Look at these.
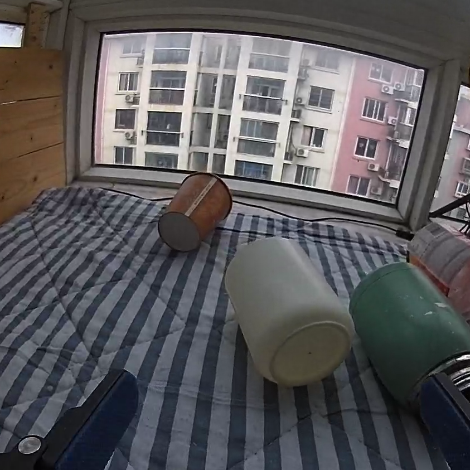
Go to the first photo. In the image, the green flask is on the right.
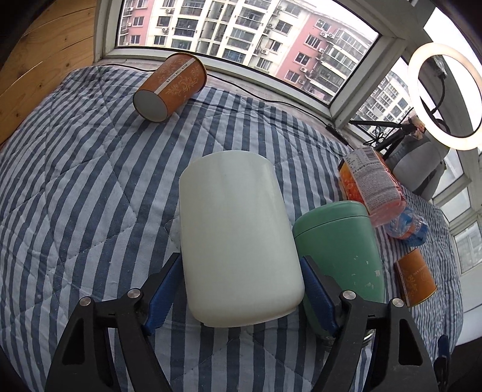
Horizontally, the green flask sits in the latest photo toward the right.
